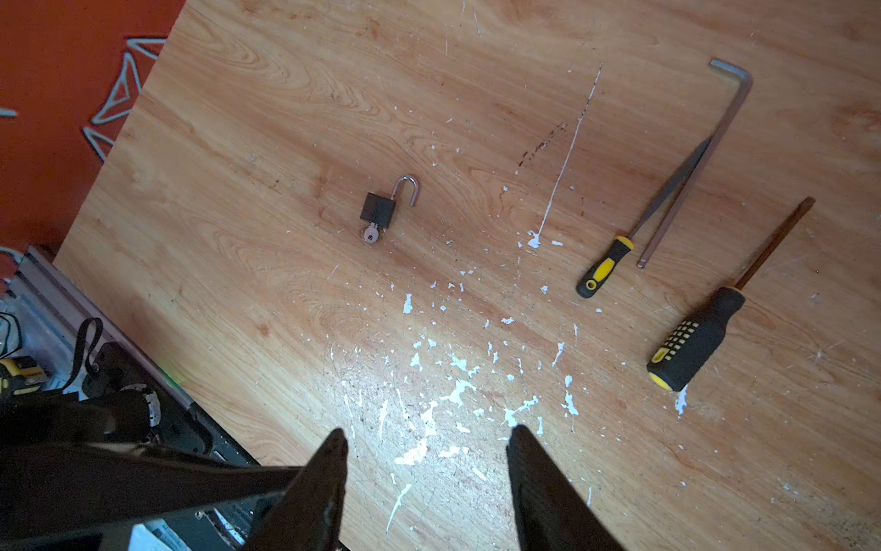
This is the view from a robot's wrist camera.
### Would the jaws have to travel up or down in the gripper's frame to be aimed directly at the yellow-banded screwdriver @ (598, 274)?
Down

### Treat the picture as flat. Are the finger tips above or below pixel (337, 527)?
Above

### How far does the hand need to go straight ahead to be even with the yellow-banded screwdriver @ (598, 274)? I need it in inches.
7.0 inches

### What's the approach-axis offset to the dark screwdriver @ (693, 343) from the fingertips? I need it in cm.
12.9 centimetres

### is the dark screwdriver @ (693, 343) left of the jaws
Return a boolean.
False

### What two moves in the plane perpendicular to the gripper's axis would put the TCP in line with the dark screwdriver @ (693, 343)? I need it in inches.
Right by 8.3 inches / down by 2.9 inches

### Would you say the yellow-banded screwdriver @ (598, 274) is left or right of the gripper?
Right

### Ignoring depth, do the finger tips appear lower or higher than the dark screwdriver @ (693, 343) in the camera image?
Lower

